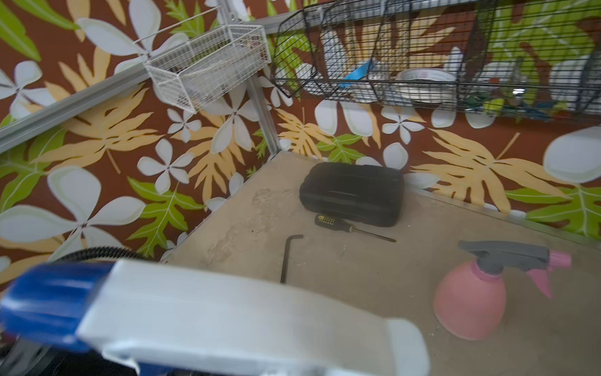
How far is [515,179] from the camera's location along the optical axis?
0.470 metres

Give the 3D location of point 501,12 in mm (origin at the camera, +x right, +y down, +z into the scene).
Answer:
(285, -231, 339)

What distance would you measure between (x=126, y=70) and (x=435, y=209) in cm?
77.0

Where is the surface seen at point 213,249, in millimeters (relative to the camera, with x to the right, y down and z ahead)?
(-245, 162, 624)

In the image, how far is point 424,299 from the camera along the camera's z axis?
1.379 ft

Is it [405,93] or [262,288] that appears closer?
[262,288]

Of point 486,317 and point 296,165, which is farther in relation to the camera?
point 296,165

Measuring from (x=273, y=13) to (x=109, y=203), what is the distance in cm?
60.6

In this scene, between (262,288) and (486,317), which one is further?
(486,317)

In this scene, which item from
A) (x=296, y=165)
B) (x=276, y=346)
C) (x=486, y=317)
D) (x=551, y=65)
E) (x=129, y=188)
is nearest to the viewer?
(x=276, y=346)

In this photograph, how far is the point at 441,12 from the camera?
1.243 feet

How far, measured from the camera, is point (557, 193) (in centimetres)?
44.0

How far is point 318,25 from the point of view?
0.499 metres

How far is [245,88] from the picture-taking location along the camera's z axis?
2.527 ft

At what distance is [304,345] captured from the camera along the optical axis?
0.200 ft

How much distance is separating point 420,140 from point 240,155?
57.5 centimetres

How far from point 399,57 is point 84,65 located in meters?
0.639

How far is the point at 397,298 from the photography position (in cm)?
43.1

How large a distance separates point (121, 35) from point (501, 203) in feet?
2.970

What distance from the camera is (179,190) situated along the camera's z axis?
682 millimetres

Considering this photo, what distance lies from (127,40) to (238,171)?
453 millimetres

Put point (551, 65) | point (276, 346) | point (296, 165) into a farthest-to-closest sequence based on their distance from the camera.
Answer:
1. point (296, 165)
2. point (551, 65)
3. point (276, 346)

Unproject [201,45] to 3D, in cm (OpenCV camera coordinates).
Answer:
(-26.7, -35.5, 60.3)
